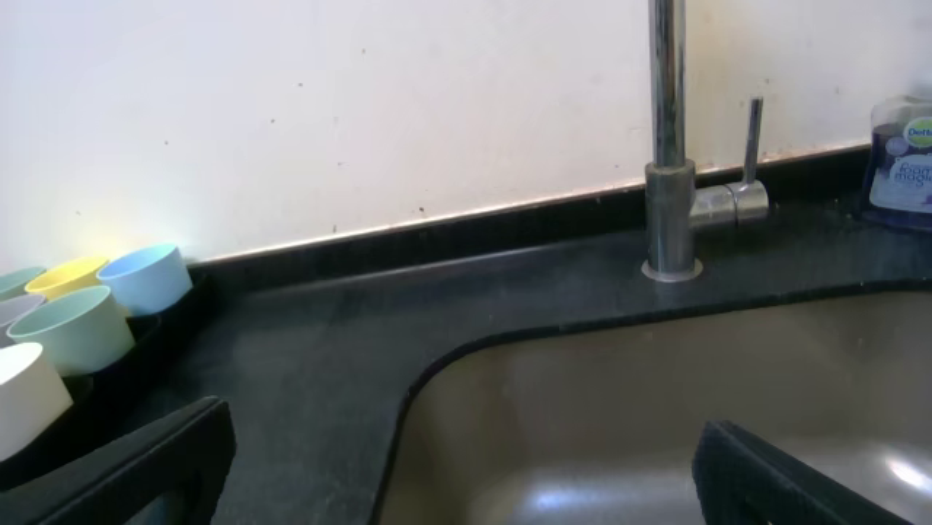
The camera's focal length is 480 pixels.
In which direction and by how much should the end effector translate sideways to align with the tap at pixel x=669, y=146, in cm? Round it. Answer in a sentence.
The lateral move that lines the hand up with the tap at pixel x=669, y=146 is 15 cm right.
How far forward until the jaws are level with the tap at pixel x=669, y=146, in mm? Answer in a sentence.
The gripper's remaining advance to be level with the tap at pixel x=669, y=146 is 304 mm.
